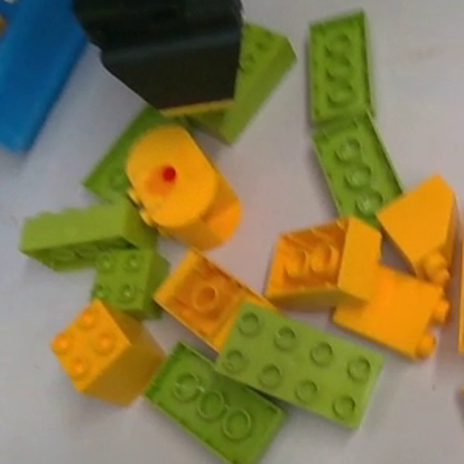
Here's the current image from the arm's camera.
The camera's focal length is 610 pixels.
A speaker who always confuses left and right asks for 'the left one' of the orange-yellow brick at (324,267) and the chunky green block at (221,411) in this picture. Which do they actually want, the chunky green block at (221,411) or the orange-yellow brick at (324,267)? the orange-yellow brick
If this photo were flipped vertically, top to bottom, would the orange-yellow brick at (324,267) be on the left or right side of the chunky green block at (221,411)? right
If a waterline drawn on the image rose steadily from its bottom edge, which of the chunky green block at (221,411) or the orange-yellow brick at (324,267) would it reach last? the orange-yellow brick
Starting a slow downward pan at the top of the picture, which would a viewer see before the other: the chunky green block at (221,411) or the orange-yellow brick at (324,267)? the orange-yellow brick
